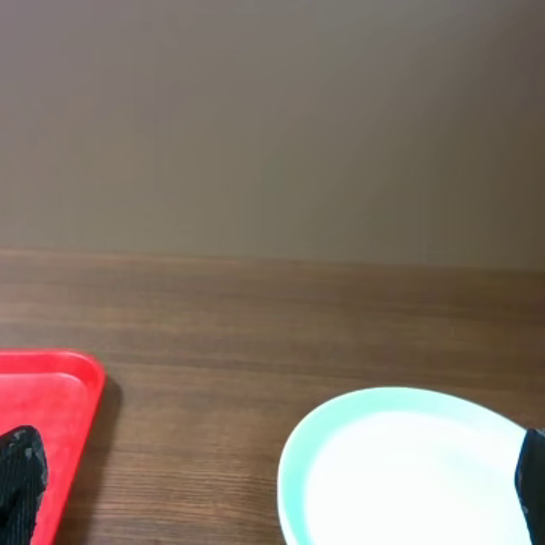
Ignoring left-right and up-down, how far ahead of the fingers along the gripper's axis is the plate at pixel <398, 460>? A rough figure will do.
0.18 m
how much to move the arm left or right and up or down so it lines up with the plate at pixel <398, 460>
A rough figure will do.
0.08 m right, 0.18 m down
